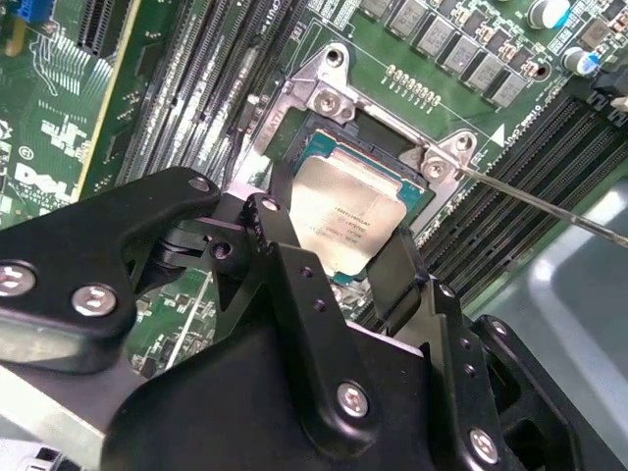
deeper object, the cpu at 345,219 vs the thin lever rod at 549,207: The cpu.
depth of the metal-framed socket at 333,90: 0.131 meters.
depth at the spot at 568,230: 0.164 meters.
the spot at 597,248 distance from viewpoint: 0.154 meters.
